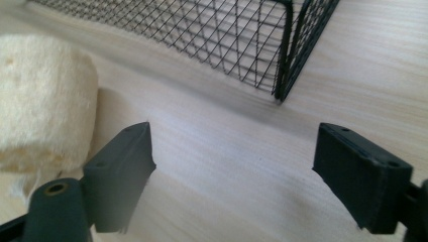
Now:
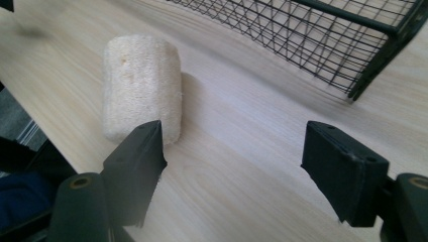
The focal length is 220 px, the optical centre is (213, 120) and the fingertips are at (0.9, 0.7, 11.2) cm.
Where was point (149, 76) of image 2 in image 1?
[44, 78]
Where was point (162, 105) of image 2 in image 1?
[56, 111]
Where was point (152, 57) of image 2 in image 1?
[52, 59]
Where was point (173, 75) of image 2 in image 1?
[80, 81]
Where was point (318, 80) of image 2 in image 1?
[245, 85]
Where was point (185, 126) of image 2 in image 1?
[99, 145]
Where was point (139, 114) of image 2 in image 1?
[18, 121]
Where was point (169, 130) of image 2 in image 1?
[64, 143]
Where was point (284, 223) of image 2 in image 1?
out of view
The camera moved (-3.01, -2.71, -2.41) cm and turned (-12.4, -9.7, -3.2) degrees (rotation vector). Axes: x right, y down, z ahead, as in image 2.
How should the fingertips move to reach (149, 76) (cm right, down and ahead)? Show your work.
Same point in image 1: (44, 78)
Lens distortion: small
Without the rotation = (44, 78) rotated by (12.4, 9.7, 3.2) degrees = (92, 25)
Disparity in x = 92 - 149 = -57 px
Pixels from centre = 92 - 213 = -121 px
Depth = (focal length · move right - pixels from centre · move ahead) / disparity = (220 · (-3.01) - (-121) · (-2.41)) / (-57) = (-662.2 - 291.61) / (-57) = -953.81 / (-57) = 16.7 cm
Right of the camera = (x - centre x) · depth / focal length = (149 - 213) · 16.7 / 220 = -4.9 cm
Down from the camera = (y - centre y) · depth / focal length = (76 - 120) · 16.7 / 220 = -3.3 cm
Offset = (right, down, depth) - fingertips = (-4.9, -3.3, 16.7) - (0.9, 0.7, 11.2) = (-5.8, -4.0, 5.5) cm
If I closed now, would that point be between the fingertips? no
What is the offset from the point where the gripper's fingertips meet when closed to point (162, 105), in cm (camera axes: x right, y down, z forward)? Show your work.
Same point in image 1: (56, 111)
Lens distortion: small
Without the rotation = (56, 111) rotated by (12.4, 9.7, 3.2) degrees = (104, 58)
Disparity in x = 104 - 162 = -58 px
Pixels from centre = 104 - 213 = -109 px
Depth = (focal length · move right - pixels from centre · move ahead) / disparity = (220 · (-3.01) - (-109) · (-2.41)) / (-58) = (-662.2 - 262.69) / (-58) = -924.89 / (-58) = 15.9 cm
Right of the camera = (x - centre x) · depth / focal length = (162 - 213) · 15.9 / 220 = -3.7 cm
Down from the camera = (y - centre y) · depth / focal length = (105 - 120) · 15.9 / 220 = -1.1 cm
Offset = (right, down, depth) - fingertips = (-3.7, -1.1, 15.9) - (0.9, 0.7, 11.2) = (-4.6, -1.8, 4.7) cm
If I closed now, would that point be between the fingertips? no
